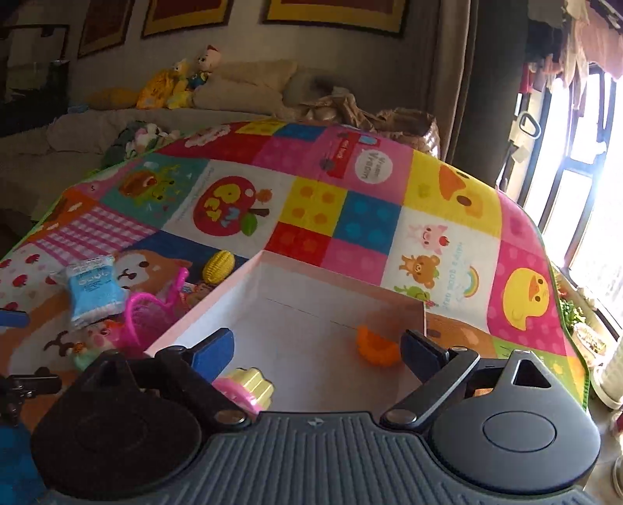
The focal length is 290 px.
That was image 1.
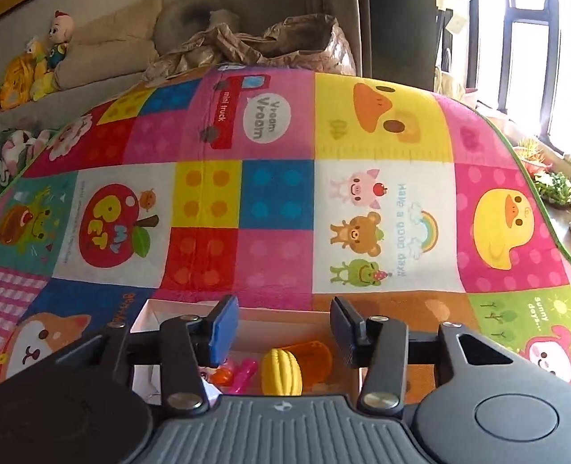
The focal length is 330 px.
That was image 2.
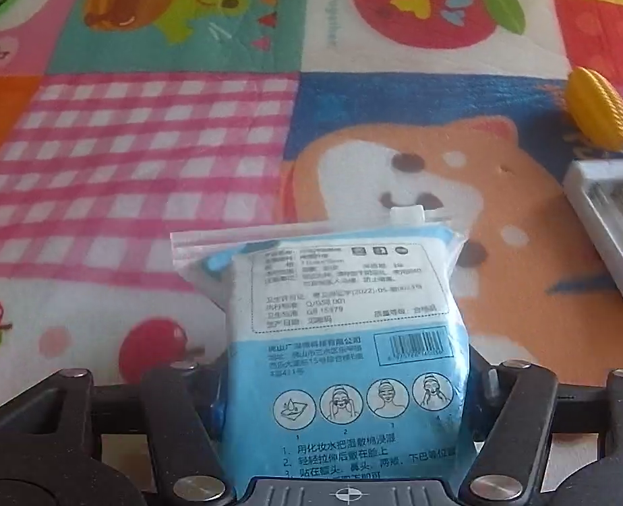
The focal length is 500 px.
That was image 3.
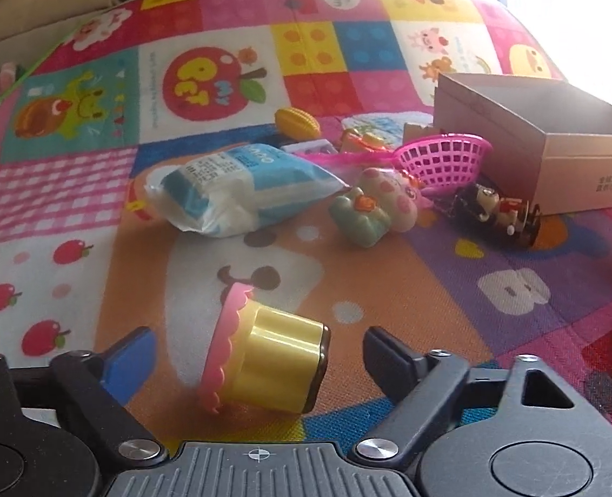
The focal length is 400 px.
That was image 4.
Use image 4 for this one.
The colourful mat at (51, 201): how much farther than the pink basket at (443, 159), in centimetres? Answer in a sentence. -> The colourful mat at (51, 201) sits 6.1 cm further back.
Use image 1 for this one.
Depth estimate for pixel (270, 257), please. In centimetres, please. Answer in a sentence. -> I'd say 34.1 cm.
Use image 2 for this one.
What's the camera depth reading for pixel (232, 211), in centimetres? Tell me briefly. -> 45.7 cm from the camera.
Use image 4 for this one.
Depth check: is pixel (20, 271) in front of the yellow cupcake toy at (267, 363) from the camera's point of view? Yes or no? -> No
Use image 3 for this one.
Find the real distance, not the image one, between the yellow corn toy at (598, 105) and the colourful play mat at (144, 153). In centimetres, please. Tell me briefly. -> Straight line: 26.0 cm.
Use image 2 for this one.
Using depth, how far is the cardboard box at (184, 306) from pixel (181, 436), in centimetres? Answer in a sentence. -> That's roughly 26.6 cm.
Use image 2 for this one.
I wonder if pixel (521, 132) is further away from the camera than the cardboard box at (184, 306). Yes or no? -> Yes
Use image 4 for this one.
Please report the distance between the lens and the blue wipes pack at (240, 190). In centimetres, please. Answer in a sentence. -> It's roughly 26.0 cm from the lens.
